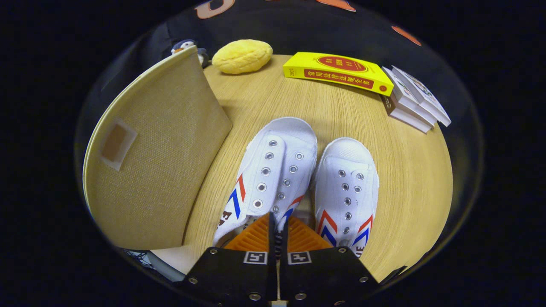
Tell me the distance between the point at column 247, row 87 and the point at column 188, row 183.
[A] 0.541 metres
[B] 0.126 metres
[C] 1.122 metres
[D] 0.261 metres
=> D
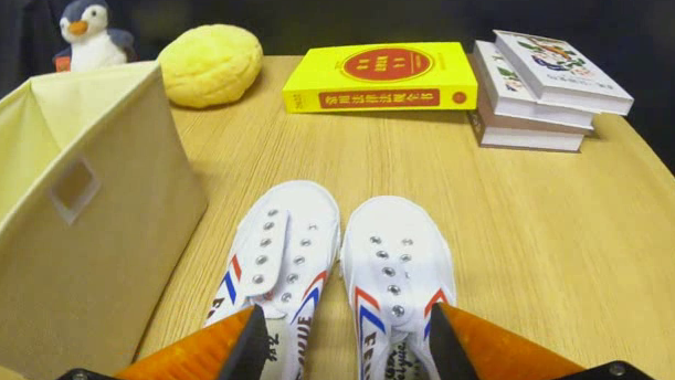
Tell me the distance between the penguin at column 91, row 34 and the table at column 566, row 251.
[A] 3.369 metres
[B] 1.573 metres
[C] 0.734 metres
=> C
